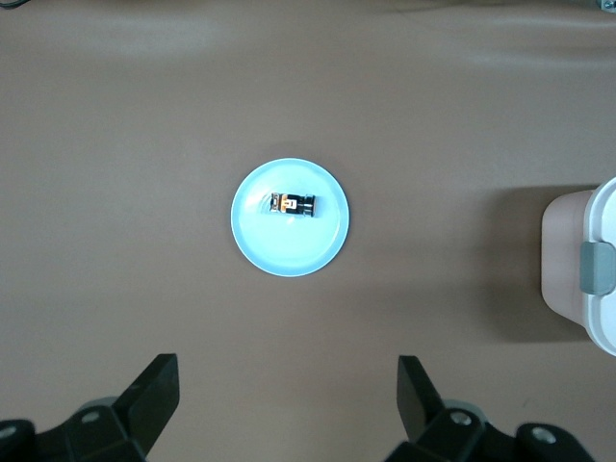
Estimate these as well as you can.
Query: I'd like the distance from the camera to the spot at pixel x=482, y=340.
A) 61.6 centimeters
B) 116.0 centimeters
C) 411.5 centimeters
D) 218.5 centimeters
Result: A) 61.6 centimeters
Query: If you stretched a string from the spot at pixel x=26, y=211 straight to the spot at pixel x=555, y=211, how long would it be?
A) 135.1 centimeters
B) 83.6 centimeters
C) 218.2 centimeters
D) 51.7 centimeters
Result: B) 83.6 centimeters
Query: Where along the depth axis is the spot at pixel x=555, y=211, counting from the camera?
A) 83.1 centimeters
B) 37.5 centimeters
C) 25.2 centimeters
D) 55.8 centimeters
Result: D) 55.8 centimeters
